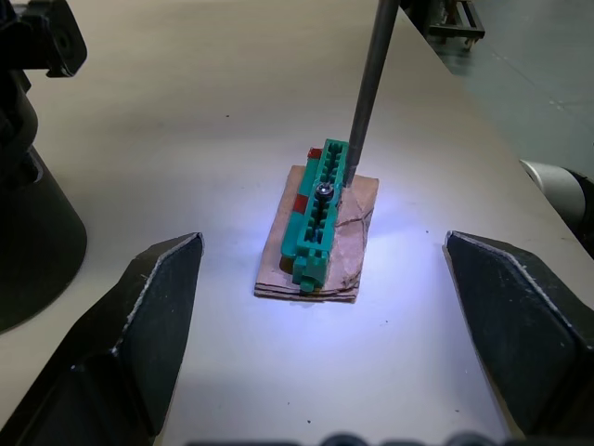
(1) Let me check the distance from the small green block located at (317,204) to the tan card located at (351,252). [centimetres] Digits only.
Solution: 1.8
(2) Of the point at (496,281) and the tan card located at (351,252), is the latter farther from the camera?
Solution: Yes.
(3) Which of the two, the point at (465,156) or the small green block located at (317,204), is further from the camera?
Solution: point at (465,156)
(4) Camera distance of the point at (218,56) in centimetres? Digits only.
Solution: 19.6
(5) For this image, determine the depth of the point at (195,283). [centimetres] Digits only.
Solution: 10.0
(6) Distance from the point at (218,56) to the point at (532,212) in centimetres? Digits only.
Solution: 16.7
(7) Tell me if the point at (532,212) is beyond 5 cm from the camera.
Solution: Yes.
(8) Please determine how far apart the point at (355,230) and the point at (195,283) are. [centimetres] Digits only.
Solution: 5.0
